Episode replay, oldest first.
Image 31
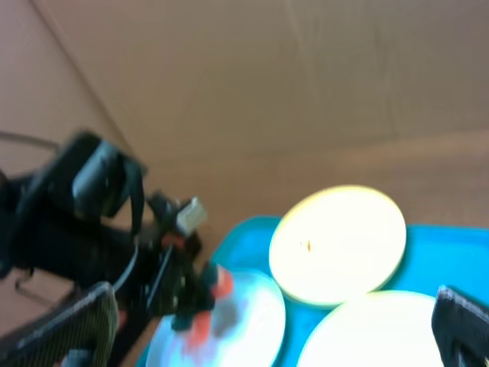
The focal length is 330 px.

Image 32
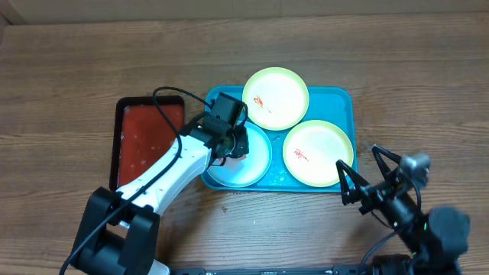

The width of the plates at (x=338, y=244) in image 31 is 18.3 centimeters.
